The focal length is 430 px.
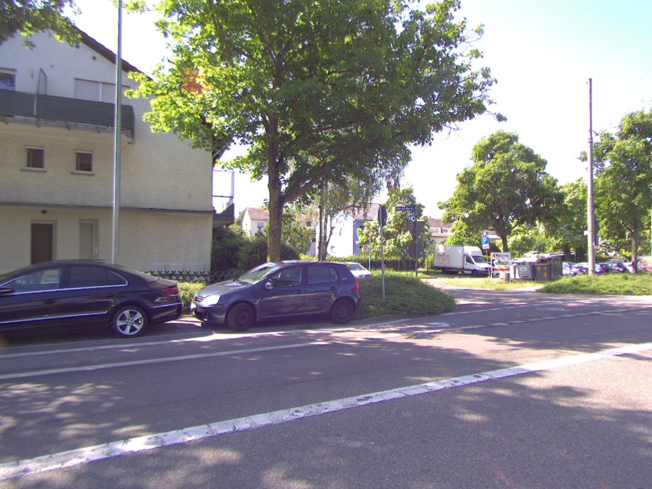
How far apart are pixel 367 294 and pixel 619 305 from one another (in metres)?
7.88

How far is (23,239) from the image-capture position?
1612cm

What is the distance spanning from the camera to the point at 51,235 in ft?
53.7

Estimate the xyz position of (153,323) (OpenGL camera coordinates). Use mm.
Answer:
(-3780, -1670, -9398)

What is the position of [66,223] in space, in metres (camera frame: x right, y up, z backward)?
(-9.93, 0.78, -16.51)

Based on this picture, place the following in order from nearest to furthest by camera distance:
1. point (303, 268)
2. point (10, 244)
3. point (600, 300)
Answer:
point (303, 268) → point (600, 300) → point (10, 244)

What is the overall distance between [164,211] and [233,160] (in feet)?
13.9

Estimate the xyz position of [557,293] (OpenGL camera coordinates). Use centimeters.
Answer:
(987, -199, -1794)

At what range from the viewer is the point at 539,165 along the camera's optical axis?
2602cm

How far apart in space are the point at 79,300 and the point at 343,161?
24.6 feet

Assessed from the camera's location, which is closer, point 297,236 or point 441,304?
point 441,304

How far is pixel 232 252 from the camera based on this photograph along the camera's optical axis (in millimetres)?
18626

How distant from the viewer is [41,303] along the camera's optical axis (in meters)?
7.65

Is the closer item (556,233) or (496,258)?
(496,258)

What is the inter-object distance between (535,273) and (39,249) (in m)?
30.5

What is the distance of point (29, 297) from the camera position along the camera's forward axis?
760cm

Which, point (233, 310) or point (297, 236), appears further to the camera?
point (297, 236)

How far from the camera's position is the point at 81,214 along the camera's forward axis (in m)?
16.7

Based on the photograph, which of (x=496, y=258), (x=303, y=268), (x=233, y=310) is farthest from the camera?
(x=496, y=258)

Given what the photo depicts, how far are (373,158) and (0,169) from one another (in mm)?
13637

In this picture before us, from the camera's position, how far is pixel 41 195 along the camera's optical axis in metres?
16.3

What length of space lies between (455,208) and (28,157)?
74.1ft

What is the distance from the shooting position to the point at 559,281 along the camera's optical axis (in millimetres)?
21235
